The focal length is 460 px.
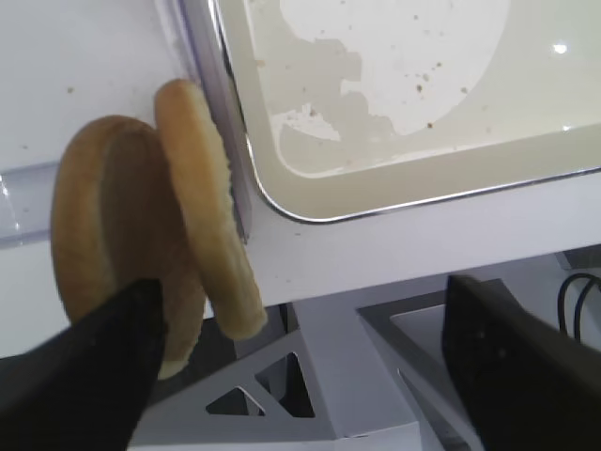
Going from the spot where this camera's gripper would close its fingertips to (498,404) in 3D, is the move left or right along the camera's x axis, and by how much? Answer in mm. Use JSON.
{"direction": "right", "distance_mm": 38}

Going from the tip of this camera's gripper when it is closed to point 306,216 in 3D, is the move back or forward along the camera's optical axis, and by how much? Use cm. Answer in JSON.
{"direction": "forward", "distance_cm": 7.0}

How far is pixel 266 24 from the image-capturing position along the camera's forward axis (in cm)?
17.8

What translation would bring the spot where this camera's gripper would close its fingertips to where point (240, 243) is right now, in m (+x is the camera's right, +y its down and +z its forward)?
(-0.018, -0.017, 0.005)

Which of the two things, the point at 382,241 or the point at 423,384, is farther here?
the point at 423,384

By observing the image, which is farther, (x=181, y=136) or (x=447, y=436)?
(x=447, y=436)

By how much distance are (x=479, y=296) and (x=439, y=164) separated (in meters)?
0.113

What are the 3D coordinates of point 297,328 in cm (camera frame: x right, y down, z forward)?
(-0.5, 13.6, 50.0)

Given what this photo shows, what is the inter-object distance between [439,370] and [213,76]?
0.295 meters

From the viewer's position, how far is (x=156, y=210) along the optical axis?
0.159 meters

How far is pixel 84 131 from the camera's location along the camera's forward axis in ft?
0.444

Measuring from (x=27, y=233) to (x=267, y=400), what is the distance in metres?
0.231

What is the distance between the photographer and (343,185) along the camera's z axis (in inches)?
8.05

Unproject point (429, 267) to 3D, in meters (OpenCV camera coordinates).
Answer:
(0.068, 0.034, 0.243)

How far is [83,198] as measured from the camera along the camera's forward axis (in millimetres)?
119

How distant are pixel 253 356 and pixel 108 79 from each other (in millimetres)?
277

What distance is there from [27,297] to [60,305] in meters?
0.015

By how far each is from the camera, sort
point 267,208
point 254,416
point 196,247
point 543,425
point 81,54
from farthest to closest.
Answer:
point 254,416 → point 267,208 → point 81,54 → point 196,247 → point 543,425

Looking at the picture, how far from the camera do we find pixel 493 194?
227 millimetres

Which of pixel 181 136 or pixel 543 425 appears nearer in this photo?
pixel 543 425

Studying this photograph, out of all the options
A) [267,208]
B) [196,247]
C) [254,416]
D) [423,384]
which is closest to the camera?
[196,247]

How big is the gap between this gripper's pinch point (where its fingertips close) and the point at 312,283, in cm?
12.0

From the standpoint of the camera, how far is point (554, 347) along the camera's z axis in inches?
3.21

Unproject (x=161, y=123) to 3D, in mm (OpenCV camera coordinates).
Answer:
(-40, -23, 132)

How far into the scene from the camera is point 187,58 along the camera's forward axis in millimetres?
182

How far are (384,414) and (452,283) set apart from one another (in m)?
0.346

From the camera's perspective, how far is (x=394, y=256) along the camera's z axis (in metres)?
0.238
